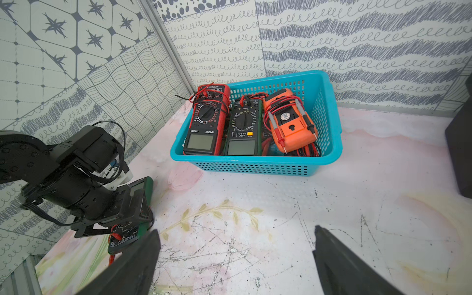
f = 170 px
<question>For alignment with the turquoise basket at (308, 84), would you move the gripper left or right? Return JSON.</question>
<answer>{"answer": "right"}</answer>
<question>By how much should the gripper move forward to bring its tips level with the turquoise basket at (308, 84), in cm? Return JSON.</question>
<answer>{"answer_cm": 38.4}</answer>
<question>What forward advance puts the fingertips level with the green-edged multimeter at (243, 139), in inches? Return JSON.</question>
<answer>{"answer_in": 11.1}</answer>
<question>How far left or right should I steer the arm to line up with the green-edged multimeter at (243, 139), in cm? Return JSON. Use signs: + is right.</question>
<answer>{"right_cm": 1.9}</answer>
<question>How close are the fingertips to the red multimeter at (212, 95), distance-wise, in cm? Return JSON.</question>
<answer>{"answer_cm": 35.5}</answer>
